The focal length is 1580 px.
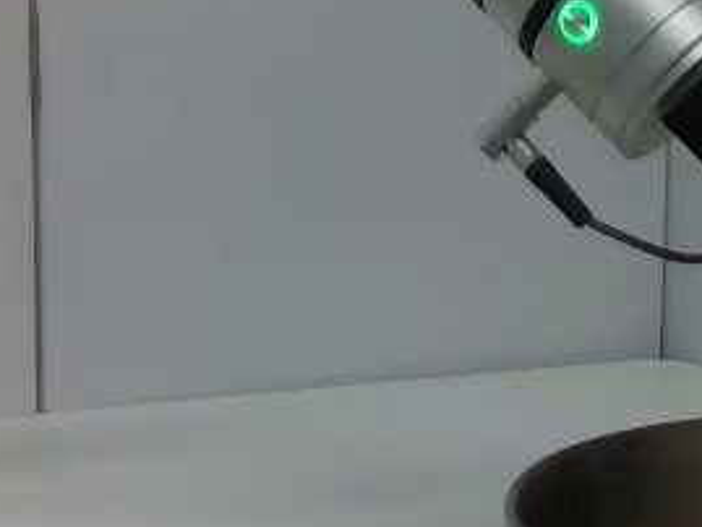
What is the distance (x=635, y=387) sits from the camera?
93.0cm

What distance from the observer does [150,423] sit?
842 mm

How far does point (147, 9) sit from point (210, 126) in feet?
0.235

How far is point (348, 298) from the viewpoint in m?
0.929

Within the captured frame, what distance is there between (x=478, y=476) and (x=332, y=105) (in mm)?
271

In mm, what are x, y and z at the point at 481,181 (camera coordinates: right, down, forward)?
(79, -50, 956)

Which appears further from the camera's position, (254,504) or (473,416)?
(473,416)

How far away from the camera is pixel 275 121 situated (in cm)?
89.9

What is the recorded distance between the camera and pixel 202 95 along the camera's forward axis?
0.880 metres

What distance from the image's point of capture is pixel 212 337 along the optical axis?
89.9cm

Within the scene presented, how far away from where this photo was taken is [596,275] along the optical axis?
99.6 cm

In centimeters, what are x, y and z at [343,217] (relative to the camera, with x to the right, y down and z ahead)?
(-0.5, -2.7, 92.2)

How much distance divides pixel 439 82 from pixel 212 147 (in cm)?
14.4

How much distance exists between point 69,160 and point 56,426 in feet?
0.459

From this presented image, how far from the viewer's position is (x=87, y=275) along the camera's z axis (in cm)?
86.9

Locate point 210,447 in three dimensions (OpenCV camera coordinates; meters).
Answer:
(-0.068, 0.090, 0.791)

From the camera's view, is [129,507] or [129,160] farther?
[129,160]

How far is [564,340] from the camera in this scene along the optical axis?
993 mm

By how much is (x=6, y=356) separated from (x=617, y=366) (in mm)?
369

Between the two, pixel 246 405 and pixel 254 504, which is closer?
pixel 254 504

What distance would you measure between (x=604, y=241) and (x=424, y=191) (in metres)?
0.133
